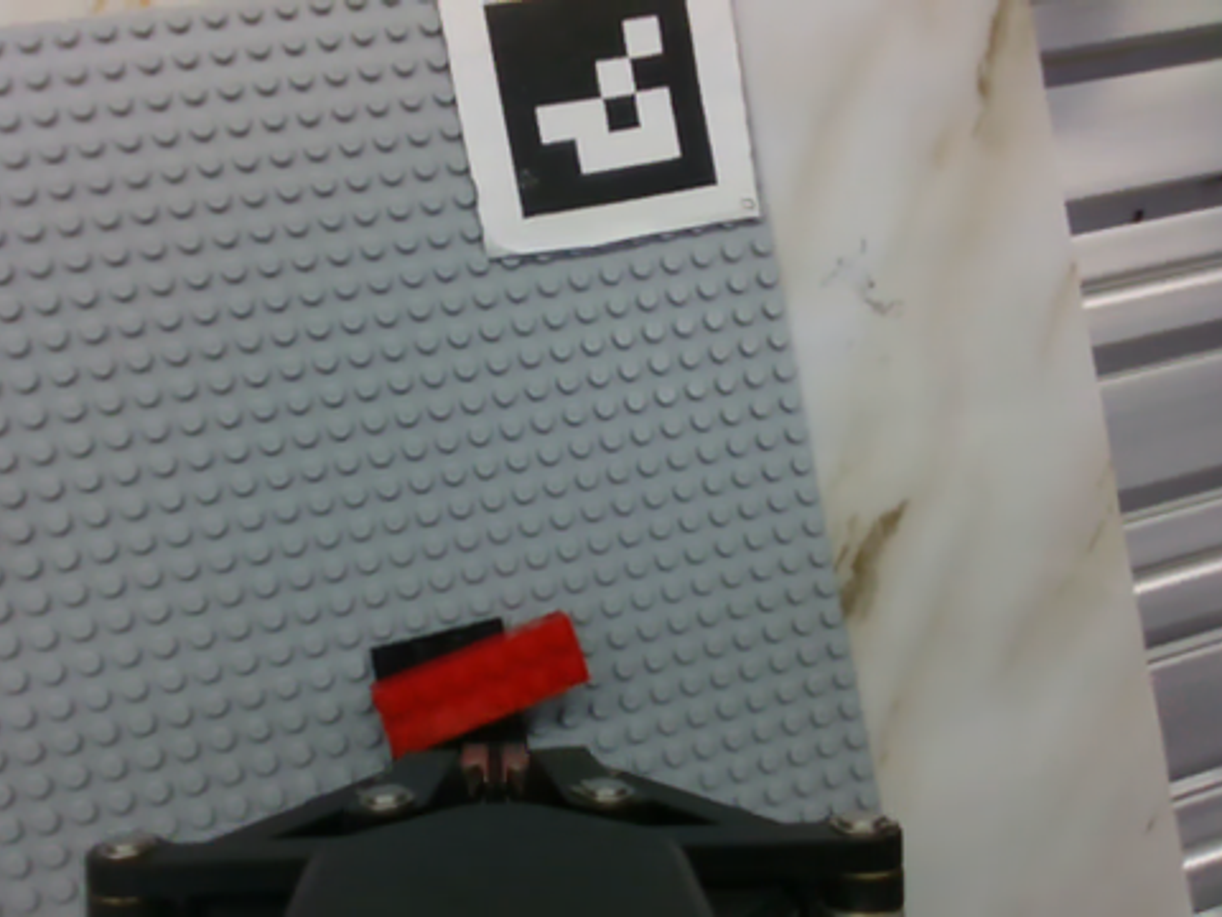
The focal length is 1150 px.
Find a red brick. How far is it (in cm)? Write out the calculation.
Pixel: (482, 686)
Endpoints: (383, 722), (580, 645)
Size in pixels = √((580 - 383)² + (722 - 645)²) = 212 px
True size ≈ 4.8 cm
Distance from the camera = focal length × true size / size in pixels = 1150 × 4.8 / 212 = 26.0 cm
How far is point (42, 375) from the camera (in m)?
0.25
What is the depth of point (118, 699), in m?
0.26
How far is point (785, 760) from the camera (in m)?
0.29
